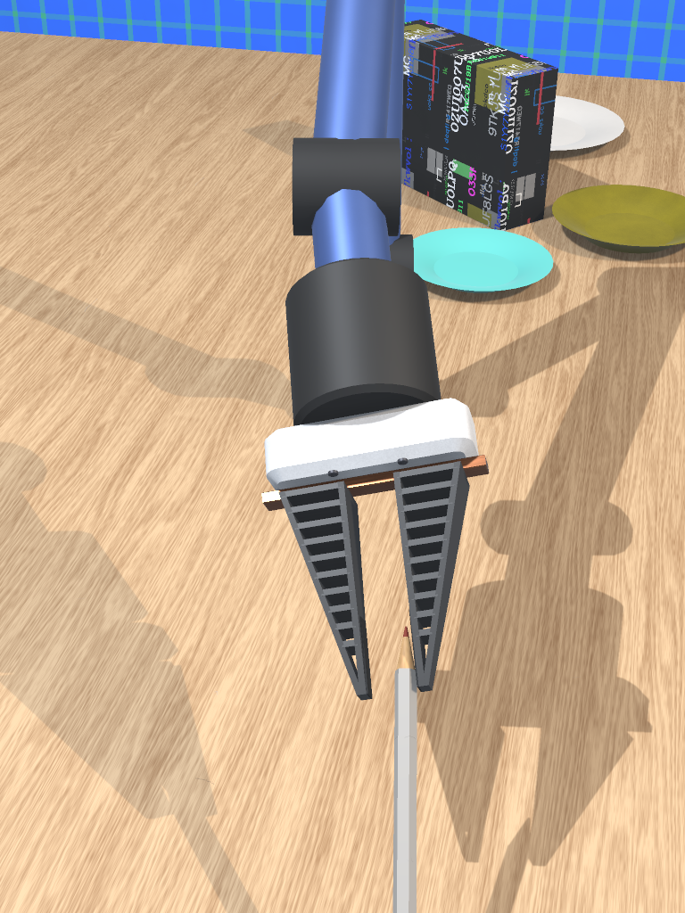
Say whether the point at 322,629 is located less than 4 feet from the camera that shot this.
(1) No
(2) Yes
=> (2)
which is nearer, the point at 656,232 or the point at 406,478
(1) the point at 656,232
(2) the point at 406,478
=> (2)
what depth is the plate at 480,259 at
(1) 4 feet
(2) 2 feet
=> (1)
what depth is the box at 476,126 at
Roughly is fine.
=> 4 feet
how far away is the point at 429,133 from the camera in this shot
(1) 4 feet
(2) 8 feet
=> (1)
Which is more close to camera, the point at 623,844 or the point at 411,71?
(1) the point at 623,844
(2) the point at 411,71
=> (1)
What's the z-distance of the point at 411,248 from the camera?
(1) 3 feet
(2) 4 feet
=> (1)
